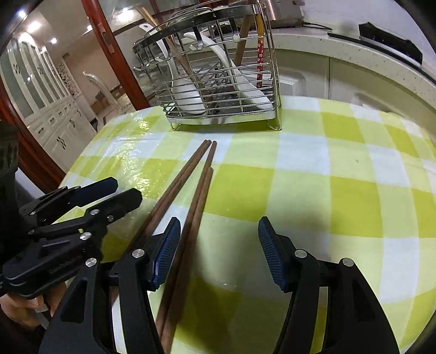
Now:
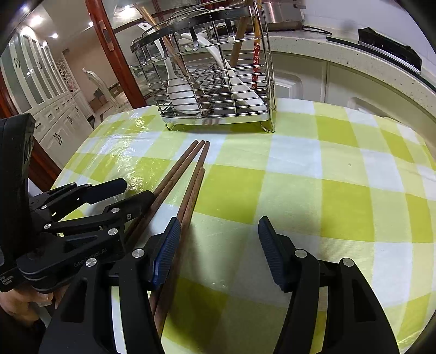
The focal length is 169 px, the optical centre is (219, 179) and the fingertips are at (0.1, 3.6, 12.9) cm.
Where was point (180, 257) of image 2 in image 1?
[190, 257]
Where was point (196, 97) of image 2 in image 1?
[202, 96]
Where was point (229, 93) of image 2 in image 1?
[235, 92]
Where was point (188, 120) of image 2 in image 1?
[194, 120]
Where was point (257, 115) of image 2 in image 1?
[264, 113]
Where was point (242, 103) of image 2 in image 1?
[248, 102]
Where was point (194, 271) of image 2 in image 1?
[203, 272]
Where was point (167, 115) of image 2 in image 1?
[173, 116]
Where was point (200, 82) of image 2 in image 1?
[205, 82]
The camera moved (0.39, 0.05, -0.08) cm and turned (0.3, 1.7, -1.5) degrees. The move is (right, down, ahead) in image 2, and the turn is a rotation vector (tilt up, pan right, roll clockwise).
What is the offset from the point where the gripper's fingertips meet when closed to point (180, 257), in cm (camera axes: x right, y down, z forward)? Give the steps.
Match in image 1: (190, 257)
Lens distortion: small
With the camera's turn undone = (190, 257) rotated by (-0.3, -1.7, 1.5) degrees = (183, 258)
Parallax in x = 183 - 180 = 3 px, too small to triangulate
Depth by eye ~ 12.5 cm
Right of the camera ~ -3.2 cm
Down from the camera ~ 6.3 cm
Offset = (right, down, depth) - fingertips = (-3.2, 6.3, 12.5) - (0.1, 3.6, 12.9) = (-3.3, 2.7, -0.4) cm
Between the fingers? no
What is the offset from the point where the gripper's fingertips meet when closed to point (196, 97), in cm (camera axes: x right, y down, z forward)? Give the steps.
Match in image 1: (202, 96)
Lens distortion: small
With the camera's turn undone = (202, 96) rotated by (-0.3, -1.7, 1.5) degrees = (199, 96)
Parallax in x = 199 - 196 = 3 px, too small to triangulate
Depth by eye ~ 17.6 cm
Right of the camera ~ -2.6 cm
Down from the camera ~ -9.5 cm
Offset = (right, down, depth) - fingertips = (-2.6, -9.5, 17.6) - (0.1, 3.6, 12.9) = (-2.7, -13.1, 4.7) cm
Between the fingers? no
